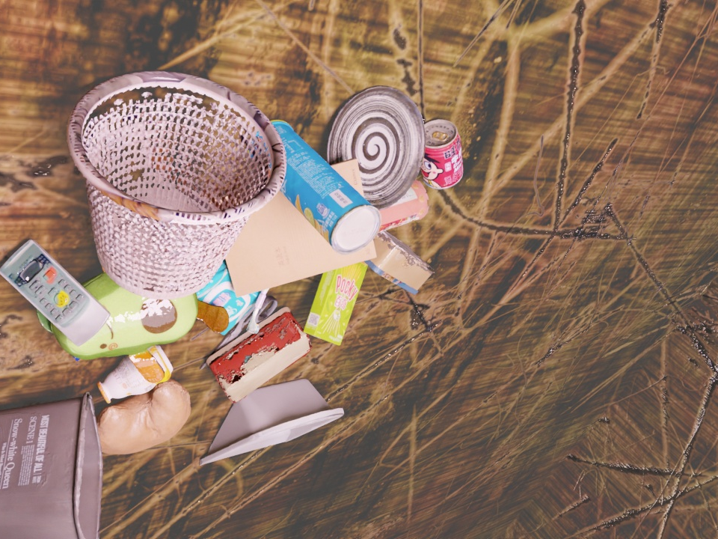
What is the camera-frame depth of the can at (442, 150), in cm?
107.3
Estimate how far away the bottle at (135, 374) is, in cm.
103.1
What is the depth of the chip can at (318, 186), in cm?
85.7
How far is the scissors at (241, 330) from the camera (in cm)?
114.2
